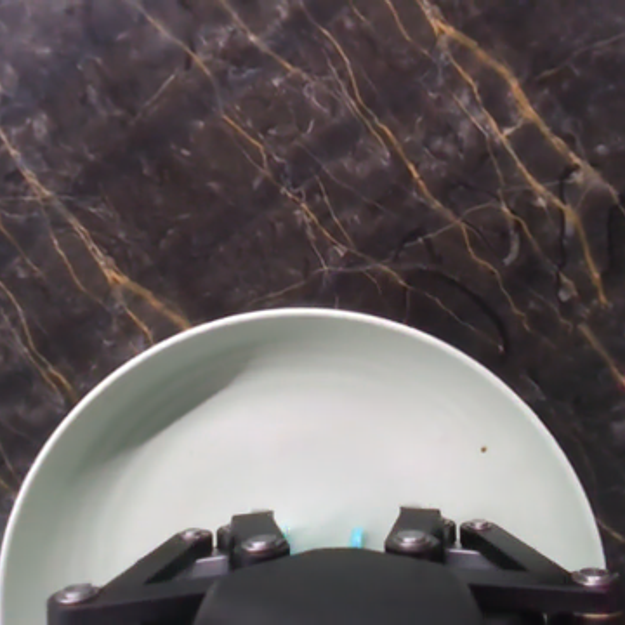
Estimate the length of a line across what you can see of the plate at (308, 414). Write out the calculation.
True size: about 16.6 cm
Edge pixels: (24, 480), (542, 426)
Size in the image = sqrt((542 - 24)^2 + (480 - 426)^2) = 521 px
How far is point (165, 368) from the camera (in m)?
0.26
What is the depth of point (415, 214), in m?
0.28
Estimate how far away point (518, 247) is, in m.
0.28
